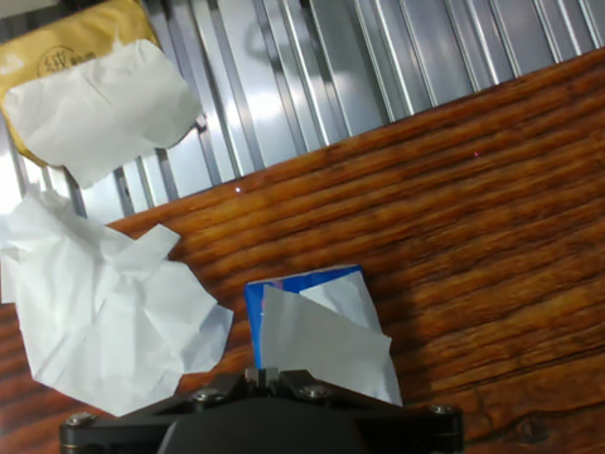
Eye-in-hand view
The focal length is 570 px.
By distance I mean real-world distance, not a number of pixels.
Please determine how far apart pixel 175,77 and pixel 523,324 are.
I'd say 349mm.
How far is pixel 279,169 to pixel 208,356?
Somewhere around 167mm.
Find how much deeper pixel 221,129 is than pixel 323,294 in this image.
About 83mm.
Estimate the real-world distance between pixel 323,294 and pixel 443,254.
It comes to 135mm.
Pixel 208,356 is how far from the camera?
About 460mm from the camera.
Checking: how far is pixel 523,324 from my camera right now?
Around 489mm.
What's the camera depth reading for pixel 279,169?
491mm, roughly.
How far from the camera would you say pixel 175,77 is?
I'd estimate 438mm.
